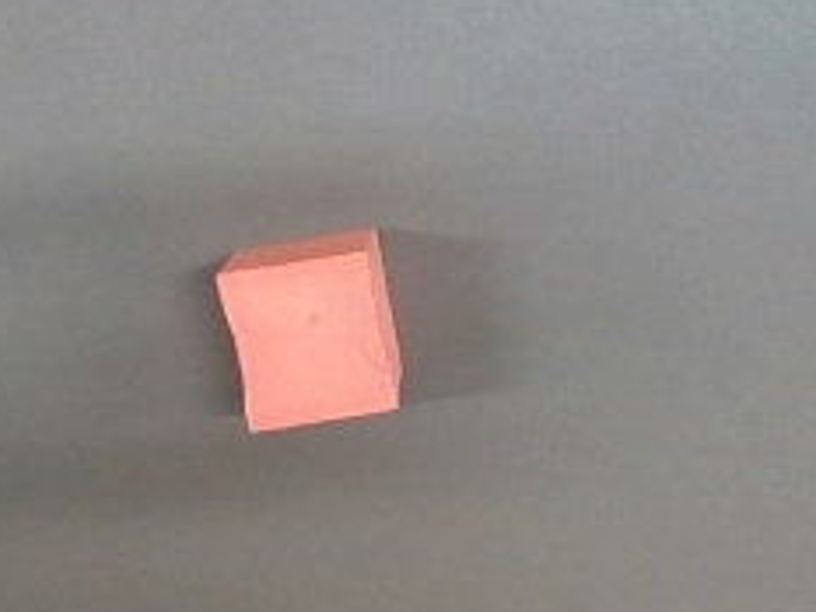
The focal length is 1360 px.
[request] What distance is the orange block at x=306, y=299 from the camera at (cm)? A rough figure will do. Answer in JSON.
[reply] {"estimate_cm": 51}
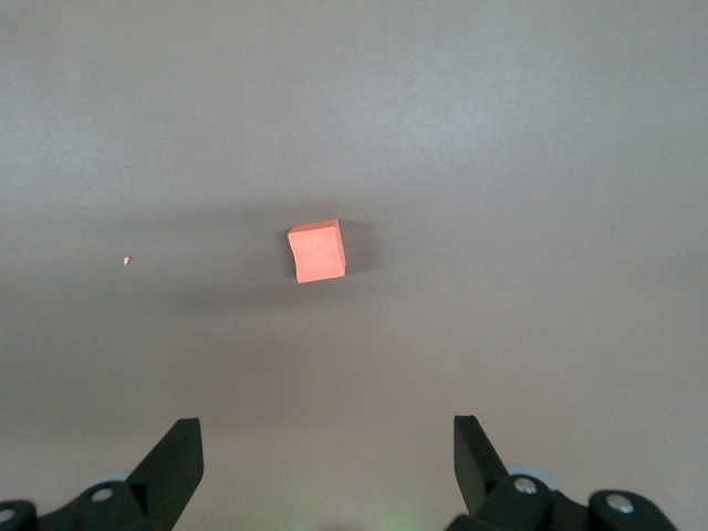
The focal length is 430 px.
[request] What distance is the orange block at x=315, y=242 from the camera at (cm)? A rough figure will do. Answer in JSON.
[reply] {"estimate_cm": 51}
